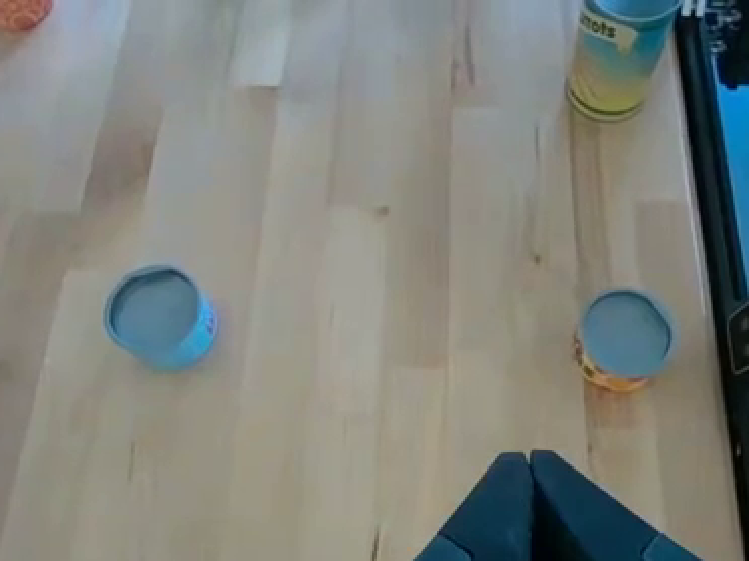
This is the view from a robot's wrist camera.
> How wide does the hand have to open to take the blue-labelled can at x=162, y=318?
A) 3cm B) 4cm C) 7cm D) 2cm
C
